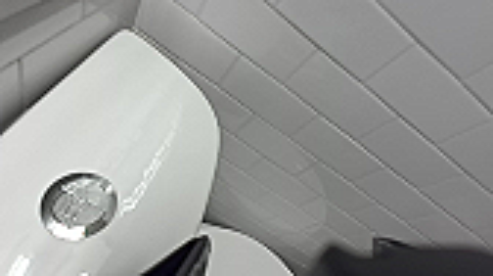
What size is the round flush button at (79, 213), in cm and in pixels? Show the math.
Real size ≈ 6.0 cm
Endpoints: (79, 174), (79, 239)
Size in pixels = 239 - 174 = 65 px
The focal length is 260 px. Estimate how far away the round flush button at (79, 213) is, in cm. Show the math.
Distance from the camera = focal length × real size / size in pixels = 260 × 6.0 / 65 = 24.0 cm
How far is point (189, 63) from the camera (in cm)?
43.8
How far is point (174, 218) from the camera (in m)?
0.281
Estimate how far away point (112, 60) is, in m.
0.335
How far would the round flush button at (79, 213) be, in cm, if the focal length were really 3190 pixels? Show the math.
Distance from the camera = focal length × real size / size in pixels = 3190 × 6.0 / 65 = 294.5 cm
